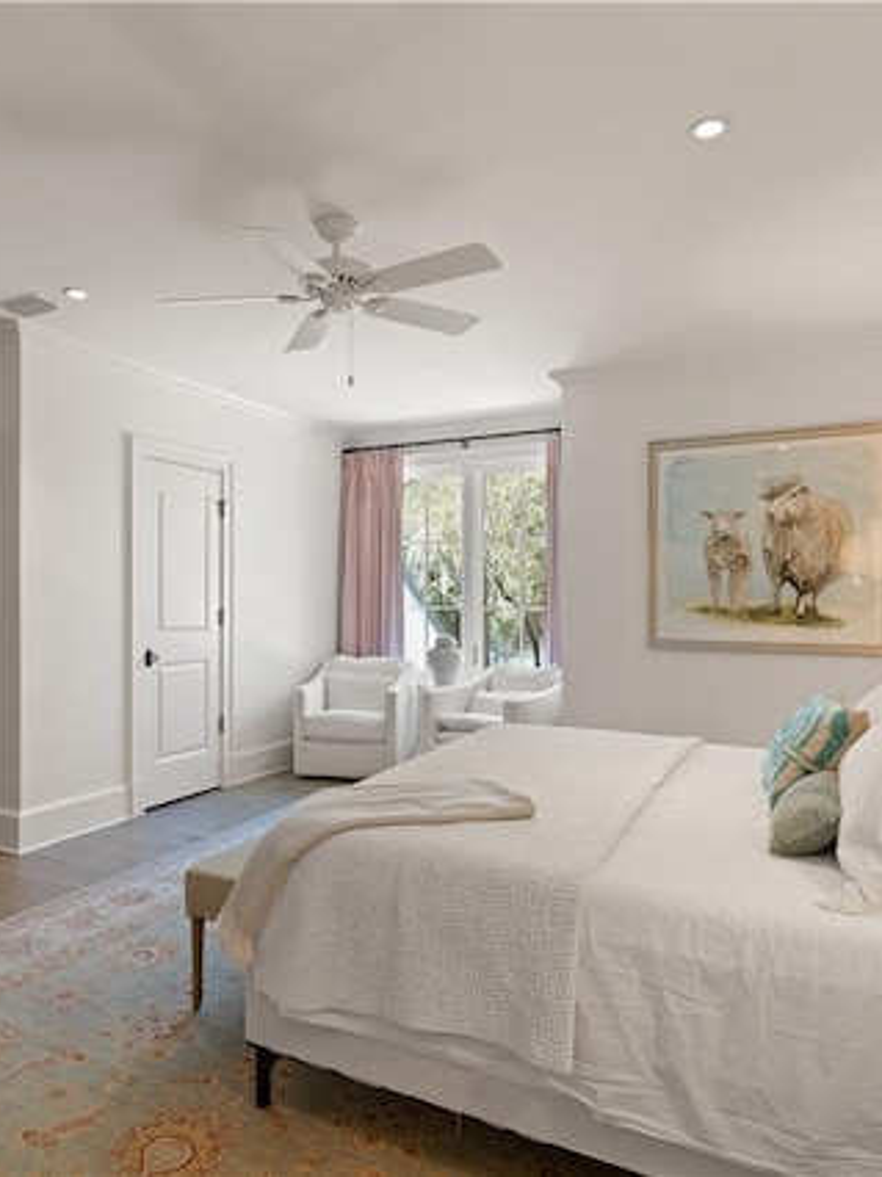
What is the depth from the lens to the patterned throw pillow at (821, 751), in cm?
227.1
